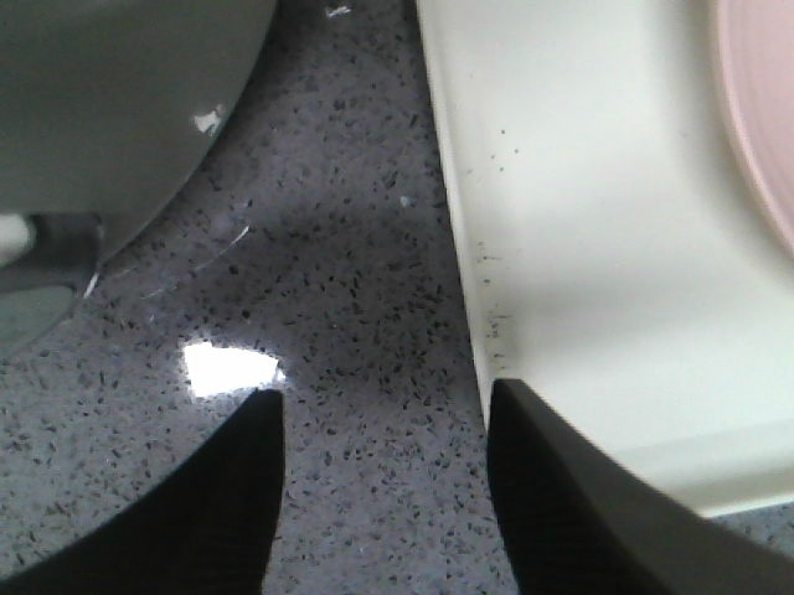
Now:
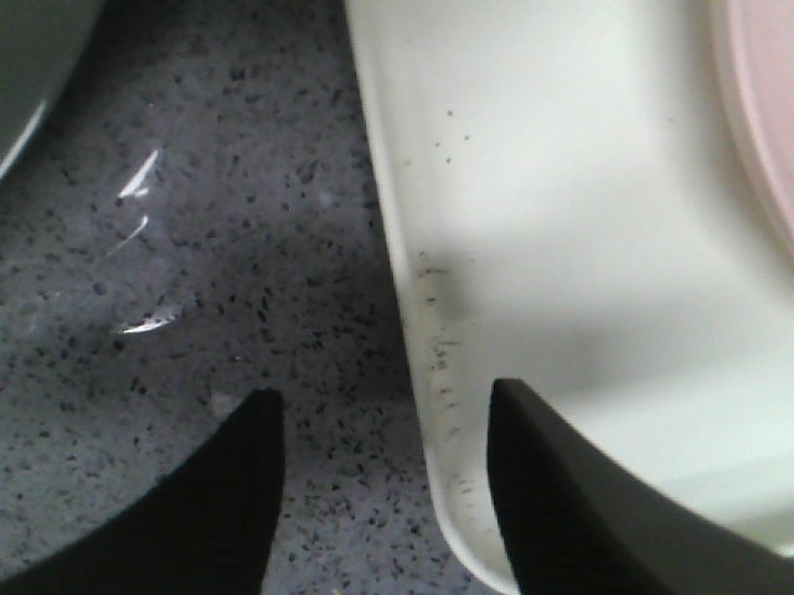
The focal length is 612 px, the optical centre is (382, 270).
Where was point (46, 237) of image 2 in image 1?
[196, 230]
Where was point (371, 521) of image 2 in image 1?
[437, 462]
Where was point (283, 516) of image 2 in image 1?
[367, 454]
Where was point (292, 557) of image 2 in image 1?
[374, 489]
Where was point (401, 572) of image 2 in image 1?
[461, 507]
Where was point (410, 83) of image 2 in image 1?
[472, 110]
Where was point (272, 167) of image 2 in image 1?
[363, 177]
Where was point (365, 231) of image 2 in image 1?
[434, 226]
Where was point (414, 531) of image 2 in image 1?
[472, 473]
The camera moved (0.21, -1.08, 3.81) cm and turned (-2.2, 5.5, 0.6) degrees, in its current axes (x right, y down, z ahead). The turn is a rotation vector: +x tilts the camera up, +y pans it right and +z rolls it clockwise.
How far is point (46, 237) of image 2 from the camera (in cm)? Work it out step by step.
In image 1: (196, 230)
Lens distortion: small
With the camera's turn undone = (196, 230) rotated by (2.2, -5.5, -0.6) degrees = (128, 207)
Parallax in x = 128 - 46 = 82 px
Pixels from centre = 128 - 382 = -254 px
Depth = (focal length × move right - pixels from centre × move ahead) / parallax = (612 × 0.21 - (-254) × 3.81) / 82 = (128.52 - (-967.74)) / 82 = 1096.26 / 82 = 13.4 cm
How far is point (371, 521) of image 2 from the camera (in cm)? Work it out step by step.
In image 1: (437, 462)
Lens distortion: small
With the camera's turn undone = (437, 462) rotated by (2.2, -5.5, -0.6) degrees = (380, 435)
Parallax in y = 435 - 521 = -86 px
Pixels from centre = 435 - 270 = 165 px
Depth = (focal length × move down - pixels from centre × move ahead) / parallax = (612 × (-1.08) - 165 × 3.81) / (-86) = (-660.96 - 628.65) / (-86) = -1289.61 / (-86) = 15.0 cm
